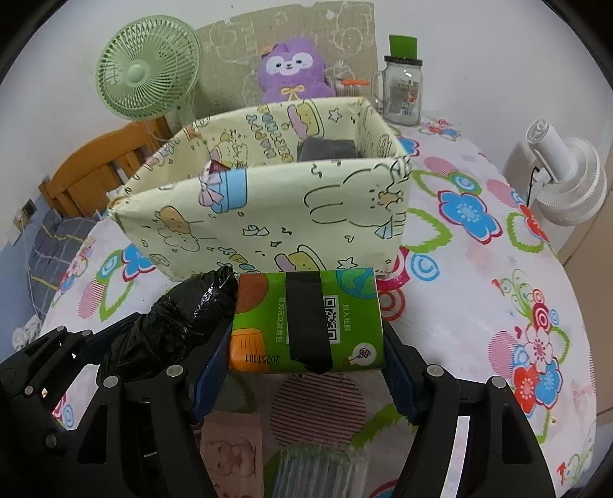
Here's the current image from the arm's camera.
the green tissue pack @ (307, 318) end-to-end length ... 3 inches.
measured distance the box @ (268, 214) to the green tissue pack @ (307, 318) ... 2 inches.
